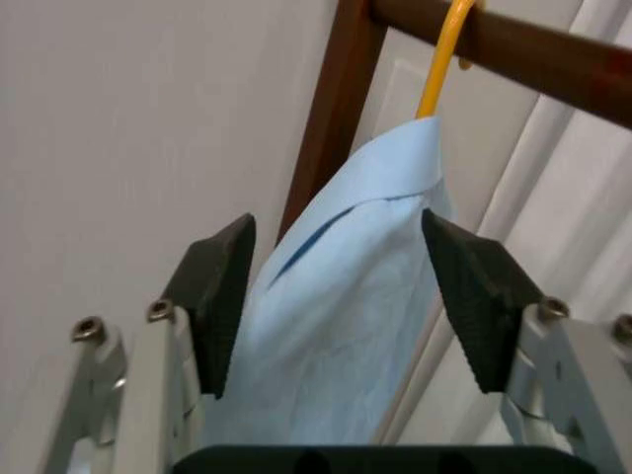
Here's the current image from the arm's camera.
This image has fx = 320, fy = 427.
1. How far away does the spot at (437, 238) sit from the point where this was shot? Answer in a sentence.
The spot at (437, 238) sits 12.6 cm from the camera.
